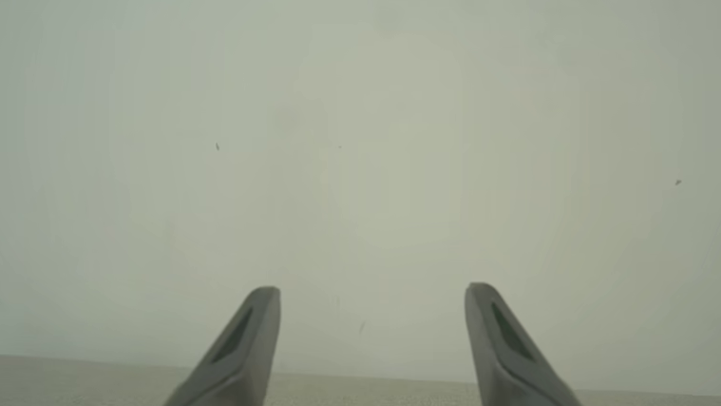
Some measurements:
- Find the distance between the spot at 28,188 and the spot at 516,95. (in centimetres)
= 68.7
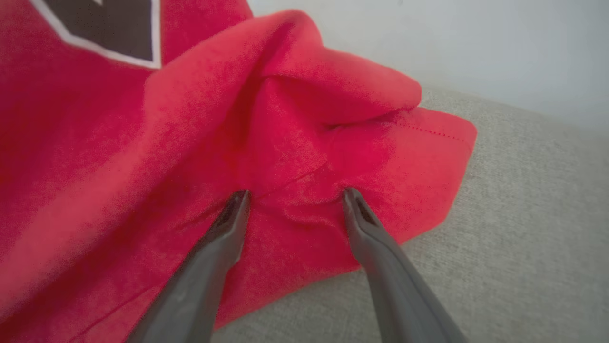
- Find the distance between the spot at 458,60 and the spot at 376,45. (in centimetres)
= 9.6
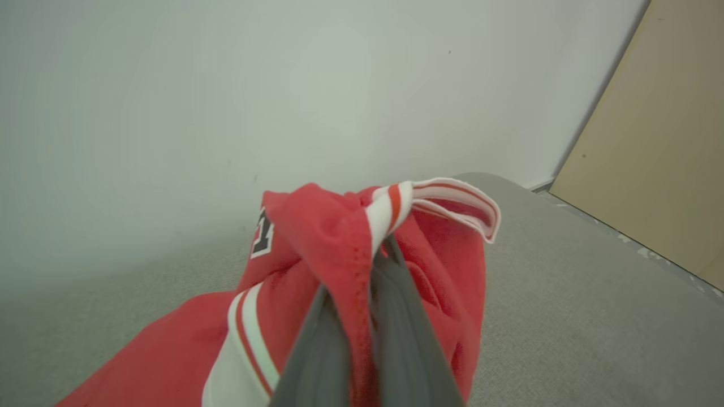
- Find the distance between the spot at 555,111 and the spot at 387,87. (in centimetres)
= 67.6
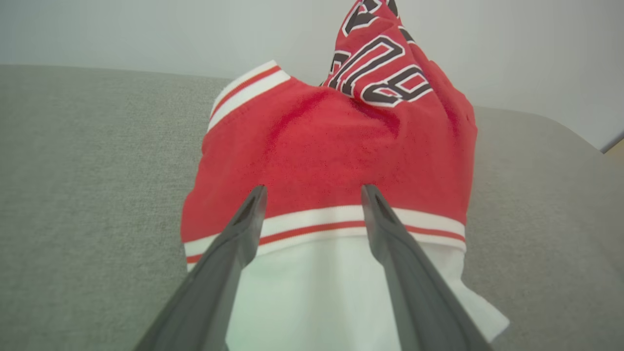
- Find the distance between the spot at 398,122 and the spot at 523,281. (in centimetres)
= 15.2
